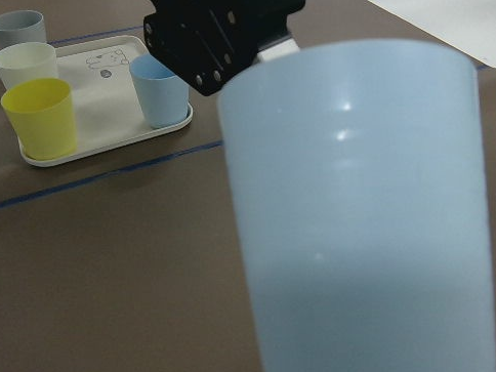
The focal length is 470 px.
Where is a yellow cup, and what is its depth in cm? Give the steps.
Position in the image: (38, 123)
Opposite edges: (33, 80), (45, 159)
Span in pixels = sqrt((45 - 33)**2 + (159 - 80)**2) = 80 px
Physical span ~ 9.7 cm
Depth = focal length * physical span / span in pixels = 470 * 9.7 / 80 = 57.0 cm
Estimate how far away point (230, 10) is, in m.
0.172
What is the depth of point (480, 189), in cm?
14.5
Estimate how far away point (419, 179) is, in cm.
13.0
